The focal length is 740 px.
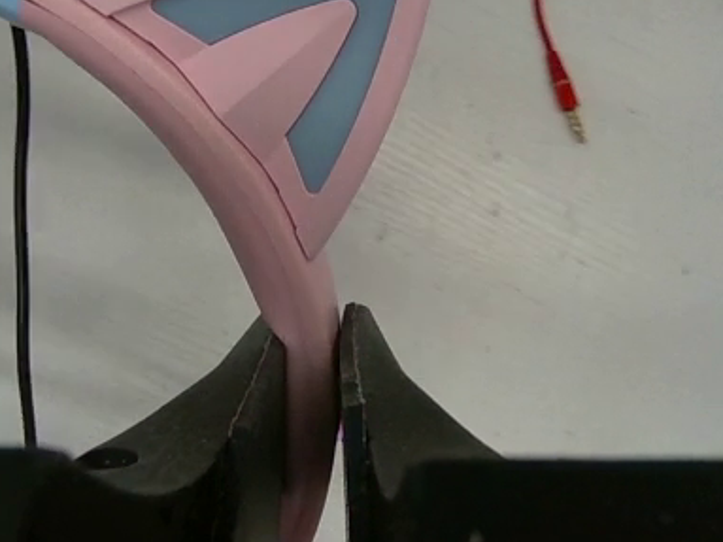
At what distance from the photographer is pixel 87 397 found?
296mm

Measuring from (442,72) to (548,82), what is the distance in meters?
0.043

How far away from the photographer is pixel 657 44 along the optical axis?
11.62 inches

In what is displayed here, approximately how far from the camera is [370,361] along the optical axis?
0.115 m

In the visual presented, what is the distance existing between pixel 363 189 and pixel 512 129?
0.212 ft

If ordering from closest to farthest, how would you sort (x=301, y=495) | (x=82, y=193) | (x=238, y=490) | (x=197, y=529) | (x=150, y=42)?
(x=197, y=529) → (x=238, y=490) → (x=150, y=42) → (x=301, y=495) → (x=82, y=193)

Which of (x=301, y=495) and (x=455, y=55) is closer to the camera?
(x=301, y=495)

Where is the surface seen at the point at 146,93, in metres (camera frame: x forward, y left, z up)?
(0.110, 0.032, 0.027)

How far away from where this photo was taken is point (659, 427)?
0.306 meters

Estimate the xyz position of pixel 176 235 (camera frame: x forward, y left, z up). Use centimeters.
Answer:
(29.3, 7.4, 1.4)

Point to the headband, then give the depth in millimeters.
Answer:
(218,136), 112 millimeters

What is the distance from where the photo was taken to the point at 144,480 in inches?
2.68

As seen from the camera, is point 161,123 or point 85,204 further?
point 85,204

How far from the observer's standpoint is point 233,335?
0.974 ft

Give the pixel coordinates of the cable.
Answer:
(23, 233)

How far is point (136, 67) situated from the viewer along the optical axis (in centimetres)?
10.8

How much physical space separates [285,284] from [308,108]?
0.093ft

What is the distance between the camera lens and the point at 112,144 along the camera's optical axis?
290 millimetres
